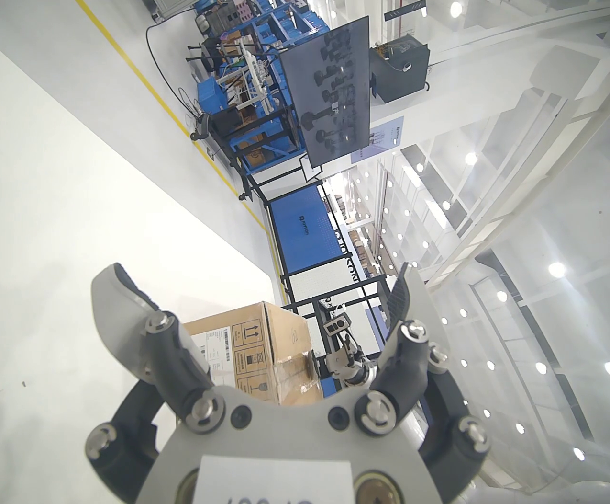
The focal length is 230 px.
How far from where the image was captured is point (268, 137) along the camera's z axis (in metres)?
2.893

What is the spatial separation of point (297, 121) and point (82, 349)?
2757 mm

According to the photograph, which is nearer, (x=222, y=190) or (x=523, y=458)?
(x=222, y=190)

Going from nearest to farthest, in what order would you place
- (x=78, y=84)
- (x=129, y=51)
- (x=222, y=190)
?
(x=78, y=84)
(x=129, y=51)
(x=222, y=190)

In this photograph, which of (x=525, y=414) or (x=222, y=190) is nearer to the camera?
(x=222, y=190)

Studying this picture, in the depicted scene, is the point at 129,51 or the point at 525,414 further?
the point at 525,414

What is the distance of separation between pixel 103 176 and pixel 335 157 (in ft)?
10.069

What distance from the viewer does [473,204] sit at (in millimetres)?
4556

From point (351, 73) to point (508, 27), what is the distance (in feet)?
10.497

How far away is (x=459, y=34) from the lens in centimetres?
330.1

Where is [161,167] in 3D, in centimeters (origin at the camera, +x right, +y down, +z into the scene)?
(-100.4, -59.3, 152.5)

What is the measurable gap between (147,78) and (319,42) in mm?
1485

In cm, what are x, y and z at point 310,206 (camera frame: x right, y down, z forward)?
(9.7, -77.9, 398.5)

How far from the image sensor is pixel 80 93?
1007mm

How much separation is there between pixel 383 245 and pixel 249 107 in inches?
171.42

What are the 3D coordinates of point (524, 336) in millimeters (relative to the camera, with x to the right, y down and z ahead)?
(4274, 1634, 4361)

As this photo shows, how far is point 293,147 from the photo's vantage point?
3371mm

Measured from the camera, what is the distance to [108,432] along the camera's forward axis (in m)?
0.058

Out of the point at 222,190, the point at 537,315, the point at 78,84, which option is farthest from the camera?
the point at 537,315

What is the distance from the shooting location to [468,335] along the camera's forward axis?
521.0cm

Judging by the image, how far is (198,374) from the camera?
6.7 centimetres

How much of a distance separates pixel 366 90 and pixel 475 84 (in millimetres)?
2082

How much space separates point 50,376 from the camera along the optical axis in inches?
6.99
